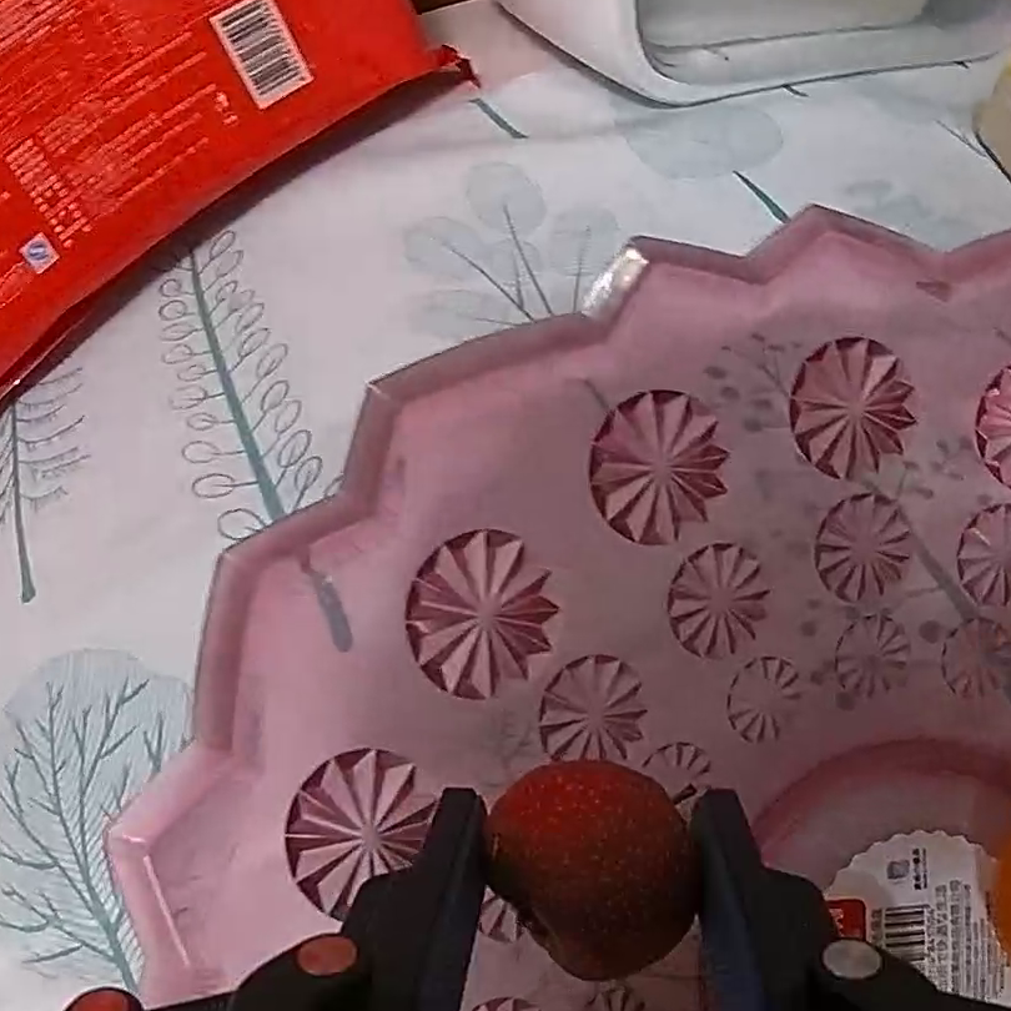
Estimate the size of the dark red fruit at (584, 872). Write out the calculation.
Actual size ~ 2.8 cm
Edges: (524, 925), (670, 798)
Apparent size = sqrt((670 - 524)**2 + (925 - 798)**2) = 194 px
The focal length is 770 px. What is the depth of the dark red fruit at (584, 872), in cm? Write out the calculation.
Depth = focal length * actual size / apparent size = 770 * 2.8 / 194 = 11.1 cm
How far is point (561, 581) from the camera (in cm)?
13.9
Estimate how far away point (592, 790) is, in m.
0.107
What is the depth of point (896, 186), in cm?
23.2
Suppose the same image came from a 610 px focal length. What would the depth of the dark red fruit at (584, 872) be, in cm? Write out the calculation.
Depth = focal length * actual size / apparent size = 610 * 2.8 / 194 = 8.8 cm
